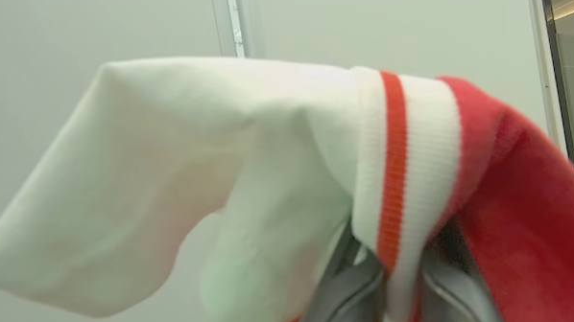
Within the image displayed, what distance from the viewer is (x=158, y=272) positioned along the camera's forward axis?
11.5cm

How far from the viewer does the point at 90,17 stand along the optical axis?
0.78 m

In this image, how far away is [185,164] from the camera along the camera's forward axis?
10.2 centimetres

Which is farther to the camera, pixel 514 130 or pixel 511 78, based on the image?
pixel 511 78

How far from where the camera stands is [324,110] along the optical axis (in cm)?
7.9

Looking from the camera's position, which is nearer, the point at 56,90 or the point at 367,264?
the point at 367,264

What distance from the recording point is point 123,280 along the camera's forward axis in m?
0.11

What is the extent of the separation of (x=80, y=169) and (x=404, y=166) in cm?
6.6

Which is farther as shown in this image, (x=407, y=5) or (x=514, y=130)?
(x=407, y=5)

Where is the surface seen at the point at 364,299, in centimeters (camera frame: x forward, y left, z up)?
(7.1, -1.2, -2.2)

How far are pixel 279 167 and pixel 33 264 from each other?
0.06 metres

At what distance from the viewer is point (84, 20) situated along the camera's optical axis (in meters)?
0.78

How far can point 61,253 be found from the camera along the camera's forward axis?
0.11 meters

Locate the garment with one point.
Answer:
[560,284]

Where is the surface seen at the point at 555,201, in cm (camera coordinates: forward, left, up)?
(8.2, -5.2, -0.8)

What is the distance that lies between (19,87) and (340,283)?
75.1 centimetres

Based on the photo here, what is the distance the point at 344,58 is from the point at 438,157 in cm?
95.9

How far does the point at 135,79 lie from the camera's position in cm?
9.8
